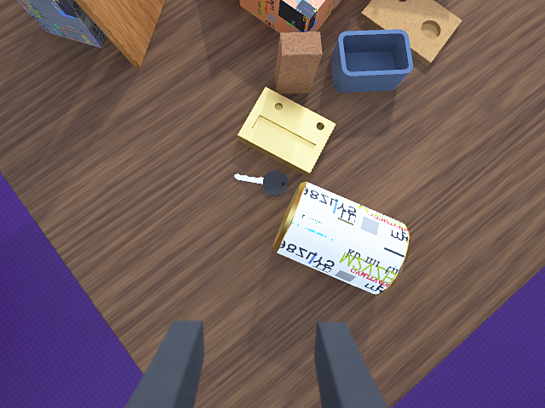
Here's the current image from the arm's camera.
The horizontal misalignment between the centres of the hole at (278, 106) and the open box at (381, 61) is 12 cm.
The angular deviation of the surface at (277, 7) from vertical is 0 deg.
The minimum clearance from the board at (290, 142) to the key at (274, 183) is 1 cm.
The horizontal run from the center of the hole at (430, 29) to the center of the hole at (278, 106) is 21 cm.
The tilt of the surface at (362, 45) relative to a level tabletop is 90 deg.
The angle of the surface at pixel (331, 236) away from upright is 79 deg.
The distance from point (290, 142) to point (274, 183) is 5 cm.
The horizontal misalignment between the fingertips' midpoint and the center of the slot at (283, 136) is 15 cm.
